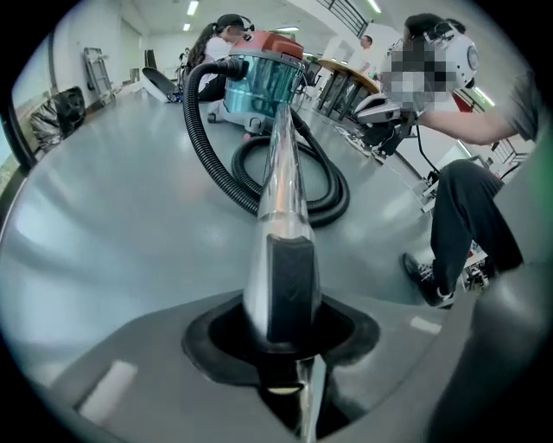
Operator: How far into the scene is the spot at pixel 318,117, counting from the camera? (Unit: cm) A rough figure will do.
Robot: 127
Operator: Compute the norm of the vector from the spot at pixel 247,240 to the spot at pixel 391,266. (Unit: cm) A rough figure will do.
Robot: 43
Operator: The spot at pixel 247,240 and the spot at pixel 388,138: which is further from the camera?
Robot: spot at pixel 388,138
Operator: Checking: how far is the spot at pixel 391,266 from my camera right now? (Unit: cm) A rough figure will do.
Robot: 33
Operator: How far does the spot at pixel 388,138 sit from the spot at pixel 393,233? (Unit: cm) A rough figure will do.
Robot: 103
